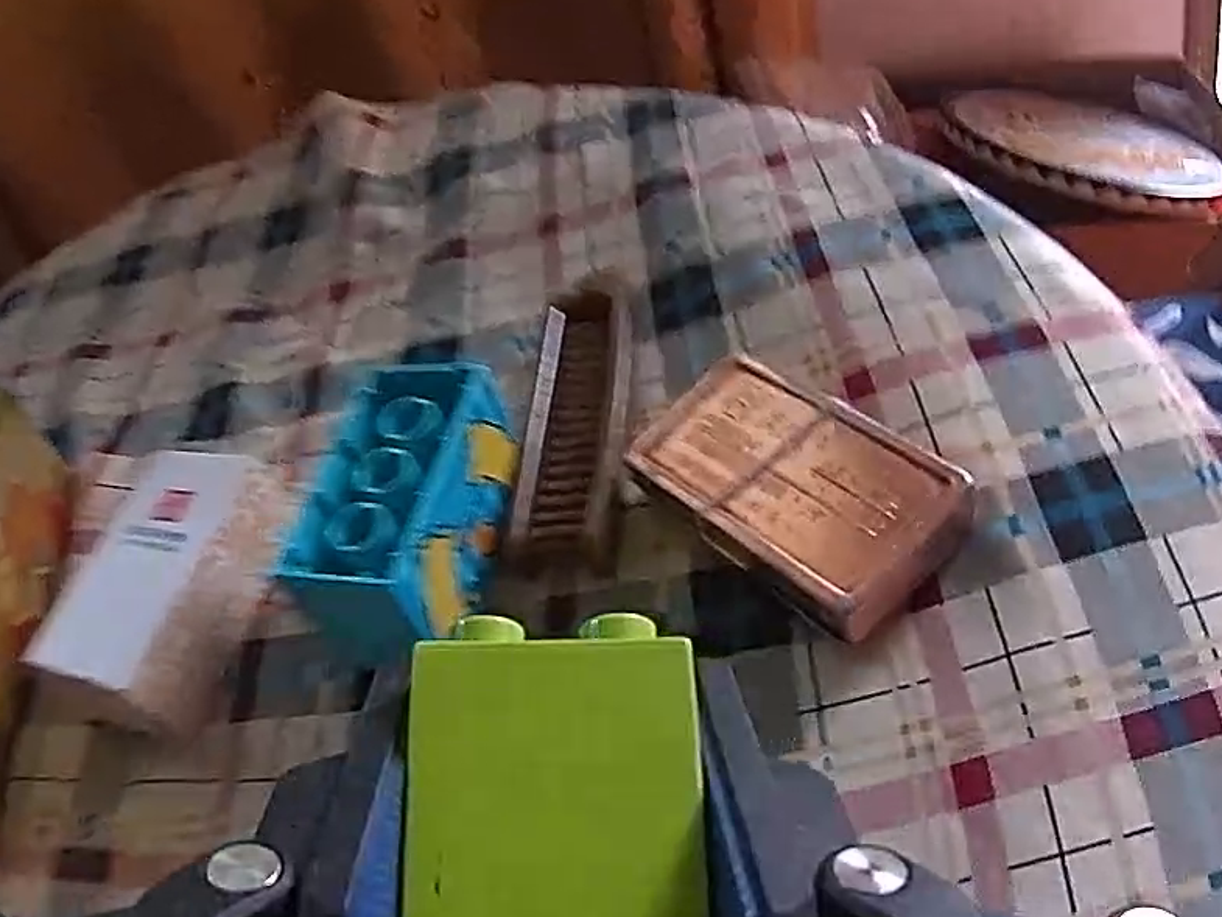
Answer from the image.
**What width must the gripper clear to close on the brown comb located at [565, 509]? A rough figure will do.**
25 mm

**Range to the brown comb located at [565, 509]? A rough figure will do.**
223 mm

